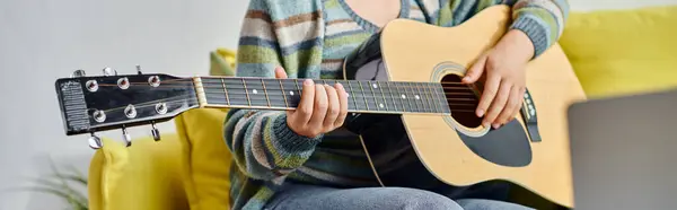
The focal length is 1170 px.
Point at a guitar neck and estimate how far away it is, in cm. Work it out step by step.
Position in the image: (295, 88)
Endpoints: (195, 90), (446, 99)
Apparent size = √((446 - 195)² + (99 - 90)²) = 251 px
True size ≈ 43.0 cm
Distance from the camera = focal length × true size / apparent size = 1170 × 43.0 / 251 = 200.4 cm
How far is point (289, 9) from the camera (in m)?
2.267
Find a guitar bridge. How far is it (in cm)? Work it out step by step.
Position in the image: (530, 117)
Endpoints: (527, 88), (535, 141)
Apparent size = √((535 - 527)² + (141 - 88)²) = 54 px
True size ≈ 11.0 cm
Distance from the camera = focal length × true size / apparent size = 1170 × 11.0 / 54 = 238.3 cm
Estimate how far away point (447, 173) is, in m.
2.236
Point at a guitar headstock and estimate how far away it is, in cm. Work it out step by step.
Position in the image: (121, 102)
Endpoints: (60, 106), (195, 96)
Apparent size = √((195 - 60)² + (106 - 96)²) = 135 px
True size ≈ 21.0 cm
Distance from the camera = focal length × true size / apparent size = 1170 × 21.0 / 135 = 182.0 cm
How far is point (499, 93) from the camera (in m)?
2.357
